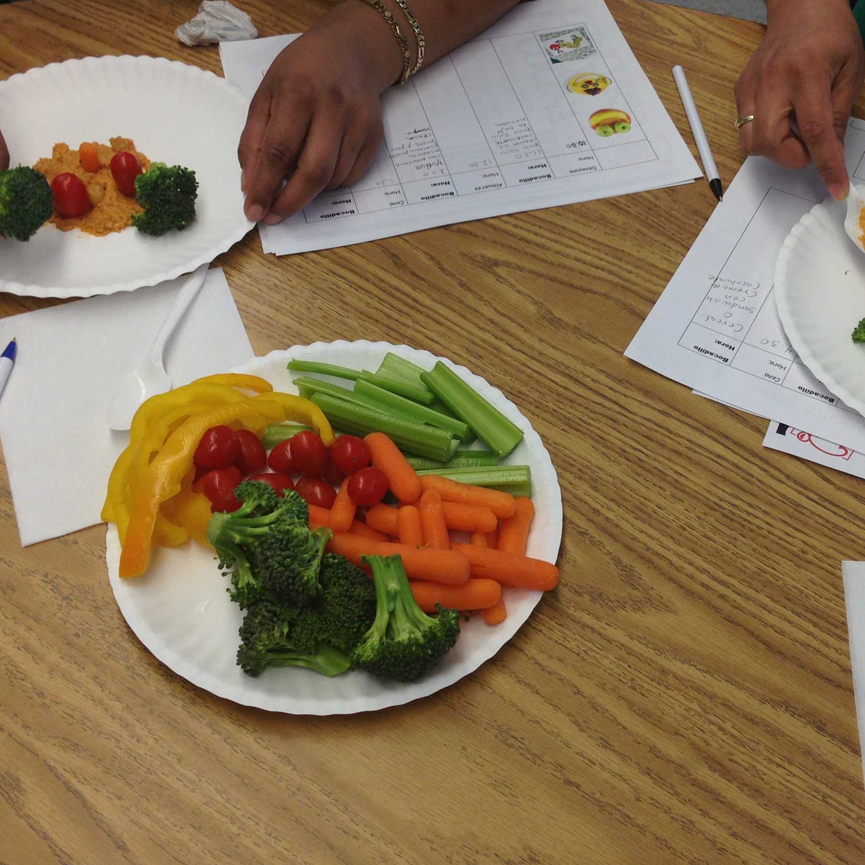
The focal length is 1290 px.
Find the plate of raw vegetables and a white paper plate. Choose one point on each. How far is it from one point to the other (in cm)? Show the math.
Plate of raw vegetables: pixel (333, 526), depth ≈ 62.7 cm
White paper plate: pixel (213, 619), depth ≈ 61.4 cm
Gap in the image plane ≈ 6.9 cm
Depth gap = 62.7 - 61.4 = 1.3 cm
Straight-line distance = sqrt(gap in the image plane^2 + depth gap^2) = sqrt(6.9^2 + 1.3^2) = 7.0 cm
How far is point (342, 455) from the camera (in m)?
0.64
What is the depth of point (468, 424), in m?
0.68
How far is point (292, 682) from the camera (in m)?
0.60
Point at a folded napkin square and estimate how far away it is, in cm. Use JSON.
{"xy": [85, 383], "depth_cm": 69.0}
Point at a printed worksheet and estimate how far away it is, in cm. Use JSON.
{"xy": [782, 388], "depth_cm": 73.8}
